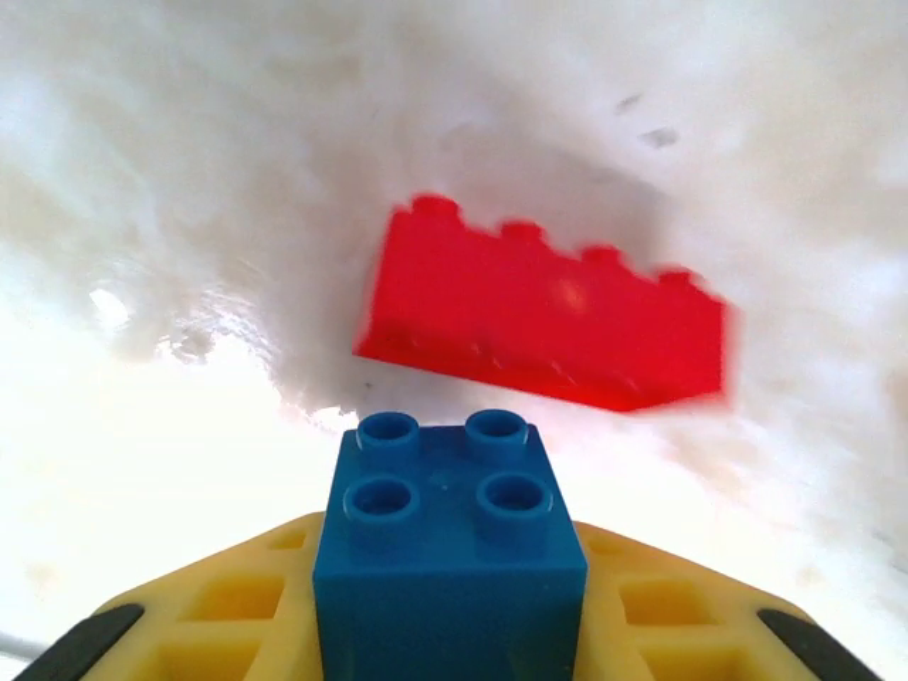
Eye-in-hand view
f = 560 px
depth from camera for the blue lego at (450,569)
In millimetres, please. 63
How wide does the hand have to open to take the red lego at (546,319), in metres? 0.027
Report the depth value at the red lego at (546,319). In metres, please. 0.092
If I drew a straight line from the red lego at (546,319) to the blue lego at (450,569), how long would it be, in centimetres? 4.5
